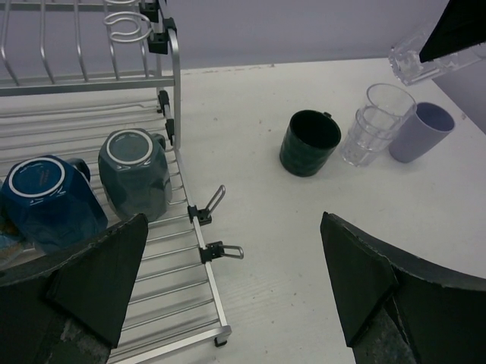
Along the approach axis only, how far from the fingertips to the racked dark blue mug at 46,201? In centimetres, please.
8.7
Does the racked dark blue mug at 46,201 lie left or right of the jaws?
left
